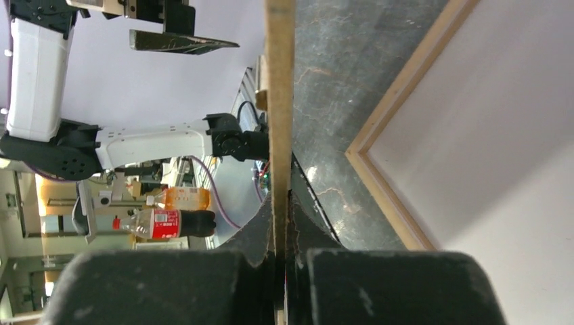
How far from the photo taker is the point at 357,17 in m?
0.453

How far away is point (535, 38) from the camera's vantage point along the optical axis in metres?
0.251

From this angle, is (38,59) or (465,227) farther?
(38,59)

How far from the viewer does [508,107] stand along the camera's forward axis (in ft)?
0.866

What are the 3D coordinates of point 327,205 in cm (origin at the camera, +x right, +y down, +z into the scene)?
(6.8, 6.8, 47.7)

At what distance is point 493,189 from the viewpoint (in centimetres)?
26.7

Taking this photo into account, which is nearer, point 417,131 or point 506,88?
point 506,88

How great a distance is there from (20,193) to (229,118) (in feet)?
18.055

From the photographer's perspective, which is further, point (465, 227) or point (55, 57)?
point (55, 57)

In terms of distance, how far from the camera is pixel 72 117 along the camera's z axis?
2.544ft

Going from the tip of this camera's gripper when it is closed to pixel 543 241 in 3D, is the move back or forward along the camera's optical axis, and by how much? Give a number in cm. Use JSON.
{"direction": "forward", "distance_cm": 8.4}

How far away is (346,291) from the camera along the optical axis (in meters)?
0.031

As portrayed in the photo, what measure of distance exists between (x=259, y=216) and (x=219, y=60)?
0.788 m

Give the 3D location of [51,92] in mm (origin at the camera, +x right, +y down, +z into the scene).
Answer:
(-331, -100, 410)

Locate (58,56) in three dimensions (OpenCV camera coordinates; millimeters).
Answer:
(-304, -143, 388)

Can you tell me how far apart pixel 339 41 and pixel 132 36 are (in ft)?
1.036

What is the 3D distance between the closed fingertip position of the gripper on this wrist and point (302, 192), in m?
0.396

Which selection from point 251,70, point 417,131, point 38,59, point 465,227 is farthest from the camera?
point 251,70

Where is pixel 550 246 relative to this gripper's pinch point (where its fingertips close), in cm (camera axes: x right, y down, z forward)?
(21.1, 4.9, 8.0)

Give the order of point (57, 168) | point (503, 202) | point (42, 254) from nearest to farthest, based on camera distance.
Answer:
point (503, 202)
point (57, 168)
point (42, 254)

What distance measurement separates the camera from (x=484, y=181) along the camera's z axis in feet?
0.899

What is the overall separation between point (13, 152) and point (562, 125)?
0.649 metres

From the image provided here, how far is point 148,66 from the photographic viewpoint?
29.87 inches

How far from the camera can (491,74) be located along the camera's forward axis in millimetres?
279

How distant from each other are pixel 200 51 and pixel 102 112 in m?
0.563

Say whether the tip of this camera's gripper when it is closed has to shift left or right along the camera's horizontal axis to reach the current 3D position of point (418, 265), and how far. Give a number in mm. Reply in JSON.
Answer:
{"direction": "right", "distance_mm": 17}

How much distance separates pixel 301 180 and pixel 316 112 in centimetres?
12.9
